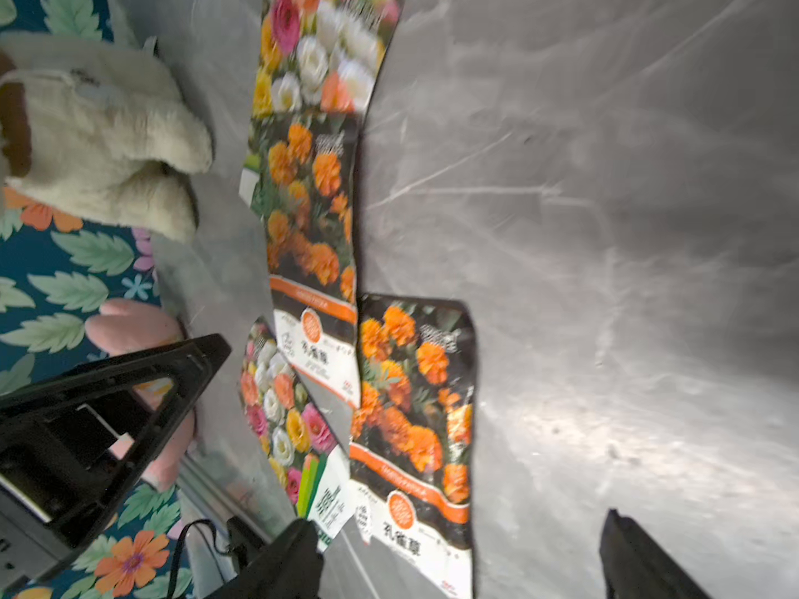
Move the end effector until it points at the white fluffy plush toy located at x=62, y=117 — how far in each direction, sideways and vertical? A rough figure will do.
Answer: 29 centimetres to the left, then 9 centimetres up
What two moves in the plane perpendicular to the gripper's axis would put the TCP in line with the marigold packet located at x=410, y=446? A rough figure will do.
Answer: 3 centimetres to the left, then 8 centimetres down
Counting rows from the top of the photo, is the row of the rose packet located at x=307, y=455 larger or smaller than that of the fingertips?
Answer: smaller
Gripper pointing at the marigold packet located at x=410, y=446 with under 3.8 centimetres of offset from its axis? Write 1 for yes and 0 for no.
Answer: 0
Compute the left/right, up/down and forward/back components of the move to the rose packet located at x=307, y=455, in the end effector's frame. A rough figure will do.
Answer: 12 centimetres to the left, then 15 centimetres down, then 18 centimetres forward
